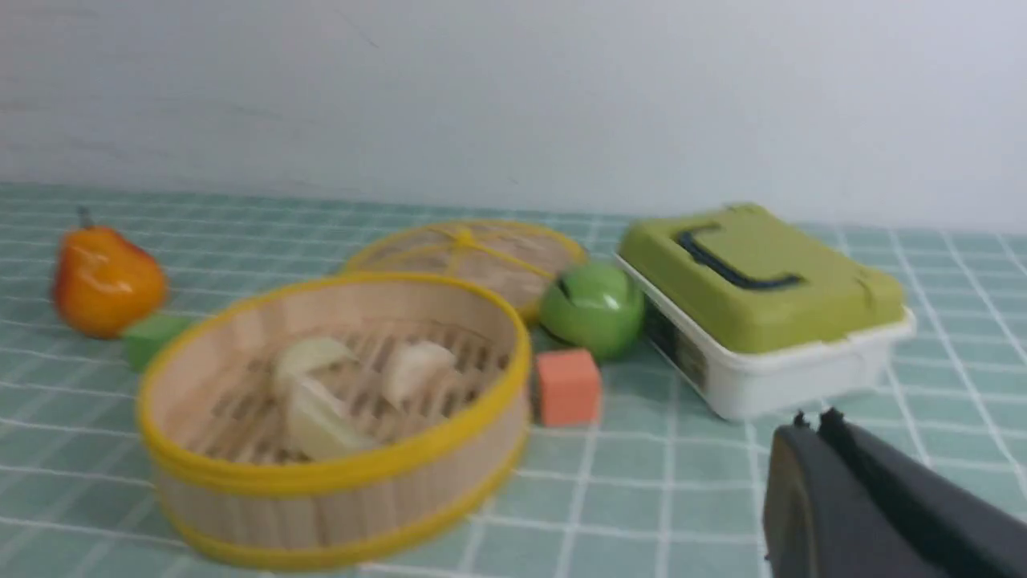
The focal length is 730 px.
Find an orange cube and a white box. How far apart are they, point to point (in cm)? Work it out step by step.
Orange cube: at (568, 372), depth ≈ 44.3 cm
White box: at (750, 386), depth ≈ 42.7 cm
Difference across the image ≈ 10.6 cm
Depth difference = 44.3 − 42.7 = 1.6 cm
Distance = √(difference across the image² + depth difference²) = √(10.6² + 1.6²) = 10.7 cm
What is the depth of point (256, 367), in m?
0.481
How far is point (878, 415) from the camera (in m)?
0.454
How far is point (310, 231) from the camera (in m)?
0.771
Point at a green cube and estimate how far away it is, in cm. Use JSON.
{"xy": [148, 335], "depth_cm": 52.0}
